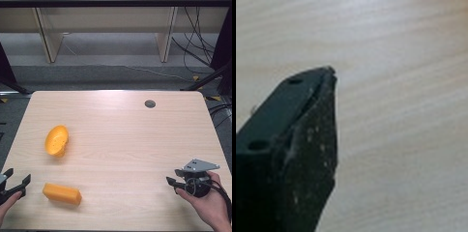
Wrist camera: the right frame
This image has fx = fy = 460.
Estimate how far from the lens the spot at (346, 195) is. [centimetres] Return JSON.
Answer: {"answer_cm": 17.3}
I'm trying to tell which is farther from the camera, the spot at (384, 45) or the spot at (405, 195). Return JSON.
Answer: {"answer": "spot at (384, 45)"}
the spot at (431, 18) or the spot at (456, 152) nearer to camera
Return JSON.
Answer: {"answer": "spot at (456, 152)"}
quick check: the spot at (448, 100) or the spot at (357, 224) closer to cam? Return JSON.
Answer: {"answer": "spot at (357, 224)"}
